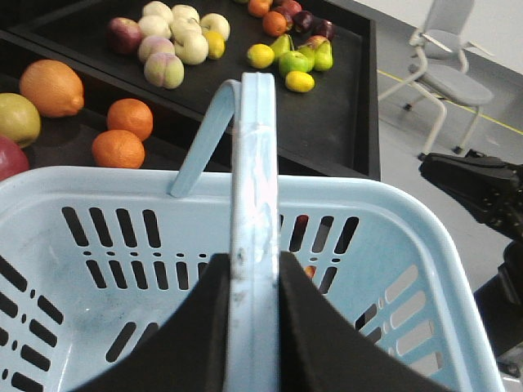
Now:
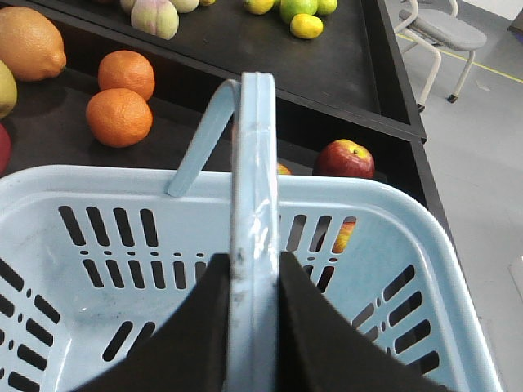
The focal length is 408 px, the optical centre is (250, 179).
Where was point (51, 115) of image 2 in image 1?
[65, 146]
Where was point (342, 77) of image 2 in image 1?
[324, 129]
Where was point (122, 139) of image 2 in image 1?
hidden
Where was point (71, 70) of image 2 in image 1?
[88, 110]
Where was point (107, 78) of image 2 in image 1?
[113, 120]
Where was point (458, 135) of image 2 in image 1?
hidden
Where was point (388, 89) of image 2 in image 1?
[362, 142]
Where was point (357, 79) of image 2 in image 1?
[338, 131]
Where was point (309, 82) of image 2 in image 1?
[292, 131]
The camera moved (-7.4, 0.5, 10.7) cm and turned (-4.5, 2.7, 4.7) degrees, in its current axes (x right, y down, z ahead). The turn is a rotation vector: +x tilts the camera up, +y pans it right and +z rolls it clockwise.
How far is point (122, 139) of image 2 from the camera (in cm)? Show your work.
Same point in image 1: hidden, so can't triangulate
Estimated depth ~ 50.1 cm
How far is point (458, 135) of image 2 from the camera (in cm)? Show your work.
Same point in image 1: hidden, so can't triangulate
Estimated depth ~ 231.2 cm
